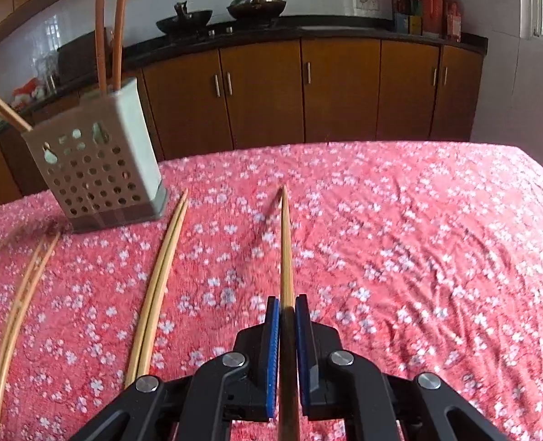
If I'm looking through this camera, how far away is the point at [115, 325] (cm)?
19.1 cm

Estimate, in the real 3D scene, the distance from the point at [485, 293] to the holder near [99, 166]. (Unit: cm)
37.4 cm

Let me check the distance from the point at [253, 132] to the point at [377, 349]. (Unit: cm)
138.5 cm

